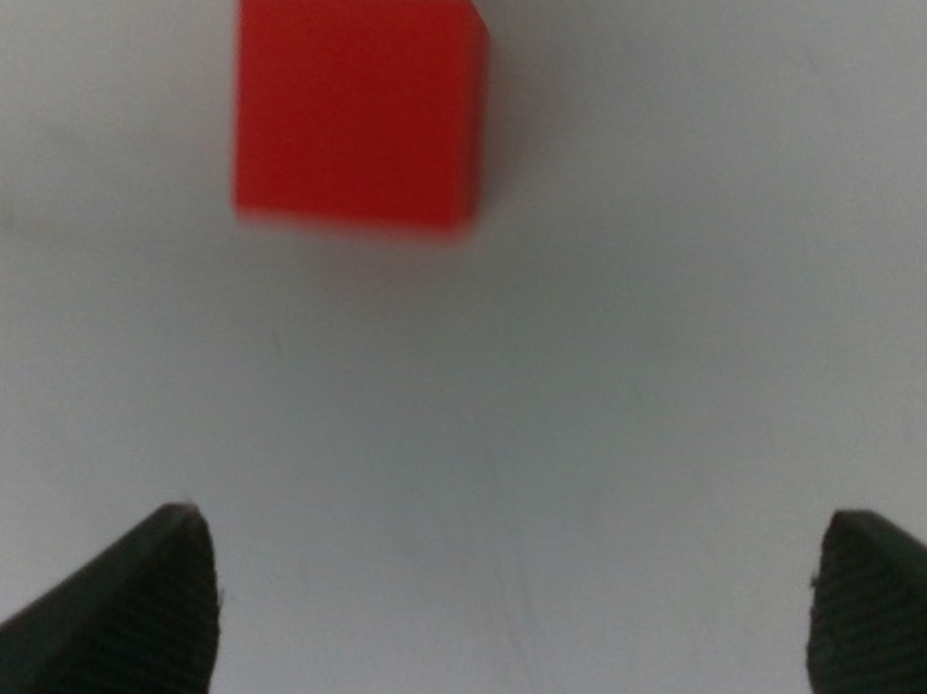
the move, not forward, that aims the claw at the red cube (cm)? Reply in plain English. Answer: Correction is 2.7 centimetres left and 3.9 centimetres up.
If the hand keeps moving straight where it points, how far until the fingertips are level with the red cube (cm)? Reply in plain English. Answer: Roughly 9.8 centimetres.
